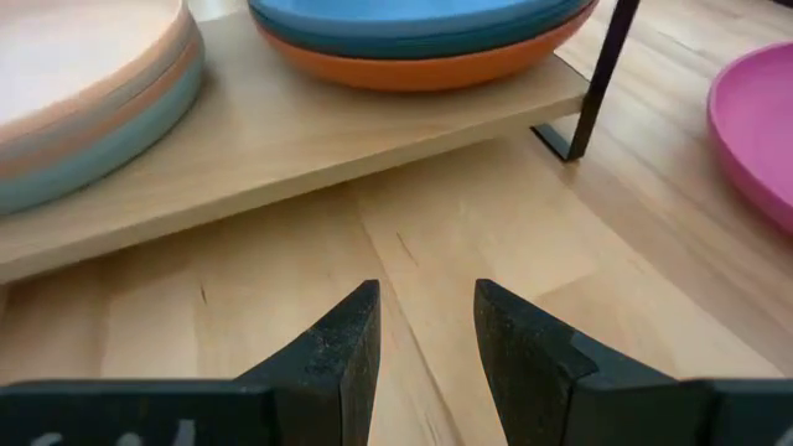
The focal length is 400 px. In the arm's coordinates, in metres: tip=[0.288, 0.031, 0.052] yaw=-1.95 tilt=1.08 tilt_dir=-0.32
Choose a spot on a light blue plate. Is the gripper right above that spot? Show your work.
Light blue plate: at (42, 186)
Spot straight below the gripper: (438, 378)
Offset right in the picture ≈ -0.164 m
Offset up in the picture ≈ 0.066 m
Picture right, in the arm's axes = (cos(yaw), sin(yaw)) = (cos(-1.95), sin(-1.95)) = (-0.370, -0.929)
Picture up, in the arm's axes = (-sin(yaw), cos(yaw)) = (0.929, -0.370)
Move = offset right × picture right + offset up × picture up = -0.164 × (-0.370, -0.929) + 0.066 × (0.929, -0.370) = (0.122, 0.128) m
Target = tip + move = (0.288, 0.031) + (0.122, 0.128) = (0.410, 0.159) m
Distance to move = √(0.122² + 0.128²) = 0.177 m
Lined up (within 0.02 m)? 0.177 ≥ 0.02, so no
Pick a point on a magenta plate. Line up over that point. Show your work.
Magenta plate: at (750, 100)
Spot straight below the gripper: (438, 378)
Offset right in the picture ≈ 0.204 m
Offset up in the picture ≈ 0.164 m
Picture right, in the arm's axes = (cos(yaw), sin(yaw)) = (cos(-1.95), sin(-1.95)) = (-0.370, -0.929)
Picture up, in the arm's axes = (-sin(yaw), cos(yaw)) = (0.929, -0.370)
Move = offset right × picture right + offset up × picture up = 0.204 × (-0.370, -0.929) + 0.164 × (0.929, -0.370) = (0.077, -0.250) m
Target = tip + move = (0.288, 0.031) + (0.077, -0.250) = (0.365, -0.219) m
Distance to move = √(0.077² + (-0.250)²) = 0.262 m
Lined up to begin with (within 0.02 m)? 0.262 ≥ 0.02, so no
